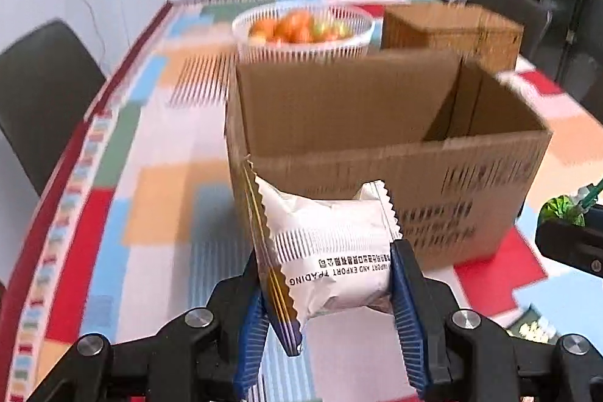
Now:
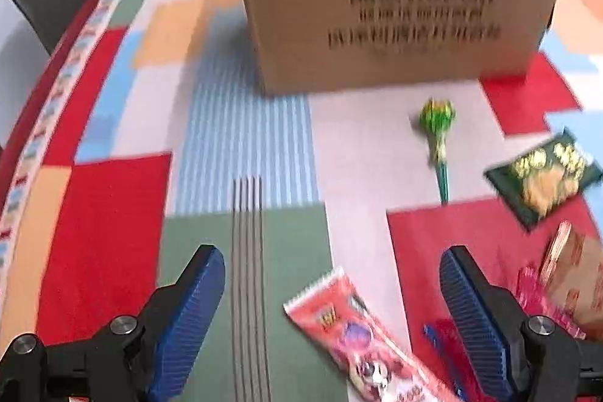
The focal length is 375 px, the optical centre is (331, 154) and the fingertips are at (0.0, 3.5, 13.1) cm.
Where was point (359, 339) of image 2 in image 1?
out of view
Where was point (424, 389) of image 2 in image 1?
out of view
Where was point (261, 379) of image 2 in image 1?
out of view
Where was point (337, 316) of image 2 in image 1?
out of view
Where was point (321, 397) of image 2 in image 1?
out of view
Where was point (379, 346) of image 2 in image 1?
out of view
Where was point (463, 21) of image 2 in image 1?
[441, 231]
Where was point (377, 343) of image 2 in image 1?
out of view
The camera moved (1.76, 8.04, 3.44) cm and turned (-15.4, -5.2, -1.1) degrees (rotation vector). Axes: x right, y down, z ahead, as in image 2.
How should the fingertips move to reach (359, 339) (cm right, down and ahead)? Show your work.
In image 1: out of view, so can't triangulate
Estimated depth ≈ 17.4 cm
Right of the camera ≈ 1.4 cm
Down from the camera ≈ 9.4 cm
From the fingertips = (right, down, depth) - fingertips = (1.4, 9.4, 17.4) - (0.0, 3.5, 13.1) = (1.4, 5.9, 4.3) cm
Is that point where the fingertips would close? no
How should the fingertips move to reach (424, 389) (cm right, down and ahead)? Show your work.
In image 1: out of view, so can't triangulate
Estimated depth ≈ 15.7 cm
Right of the camera ≈ 4.7 cm
Down from the camera ≈ 11.7 cm
From the fingertips = (right, down, depth) - fingertips = (4.7, 11.7, 15.7) - (0.0, 3.5, 13.1) = (4.7, 8.2, 2.6) cm
Is that point where the fingertips would close? no
